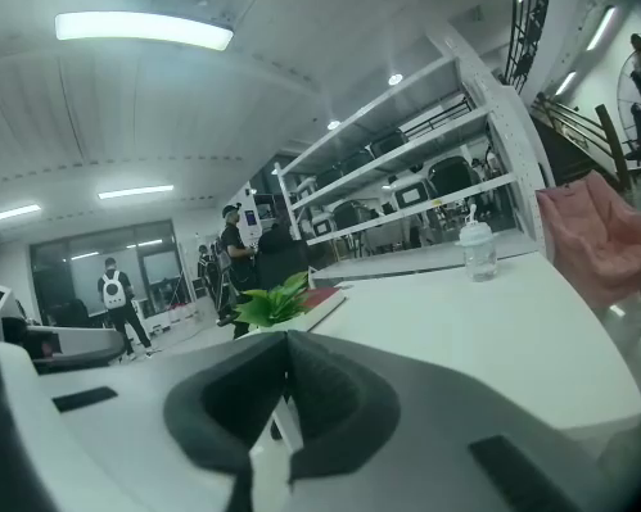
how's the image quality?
It's a bit soft and hazy with a greenish tint, and the ceiling lights are blown out.
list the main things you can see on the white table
green plant, clear bottle, red and white book-like object
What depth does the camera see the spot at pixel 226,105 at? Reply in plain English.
I'd say 174 centimetres.
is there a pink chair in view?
yes, on the right
